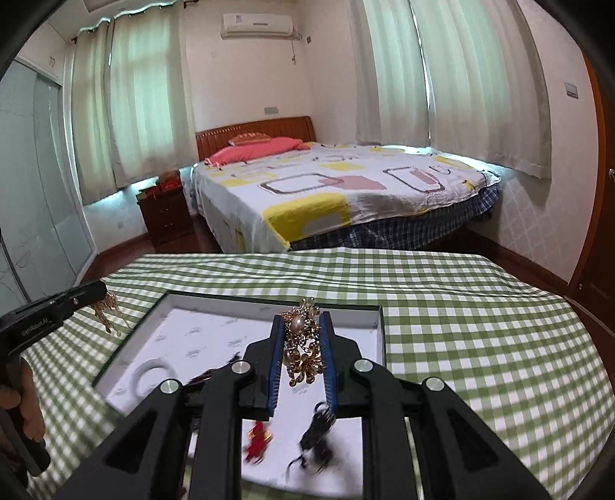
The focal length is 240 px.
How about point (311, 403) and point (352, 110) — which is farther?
point (352, 110)

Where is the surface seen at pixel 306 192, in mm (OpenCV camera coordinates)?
(18, -196, 619)

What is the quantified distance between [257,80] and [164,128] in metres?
1.158

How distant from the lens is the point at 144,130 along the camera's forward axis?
5.452 ft

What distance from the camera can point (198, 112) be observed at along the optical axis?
1916 millimetres

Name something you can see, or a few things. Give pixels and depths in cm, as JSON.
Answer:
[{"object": "pearl", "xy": [302, 346], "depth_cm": 12.6}, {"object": "black charm", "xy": [317, 439], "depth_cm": 16.0}, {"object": "red tassel charm", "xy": [260, 442], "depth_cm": 16.4}]

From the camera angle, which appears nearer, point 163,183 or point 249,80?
point 163,183

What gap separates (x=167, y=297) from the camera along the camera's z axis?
34.3 centimetres

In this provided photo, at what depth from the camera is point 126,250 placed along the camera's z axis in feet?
6.504

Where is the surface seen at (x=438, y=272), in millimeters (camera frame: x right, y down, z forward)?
(261, 15, 390)

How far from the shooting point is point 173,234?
198.9 centimetres

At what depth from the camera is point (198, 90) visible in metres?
1.797

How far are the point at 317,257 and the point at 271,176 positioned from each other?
1.764ft

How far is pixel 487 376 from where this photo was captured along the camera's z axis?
7.16 inches

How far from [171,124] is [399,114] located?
206.6 cm

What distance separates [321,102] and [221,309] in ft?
8.868

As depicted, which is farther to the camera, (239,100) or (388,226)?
(239,100)

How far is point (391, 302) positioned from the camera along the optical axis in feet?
1.007
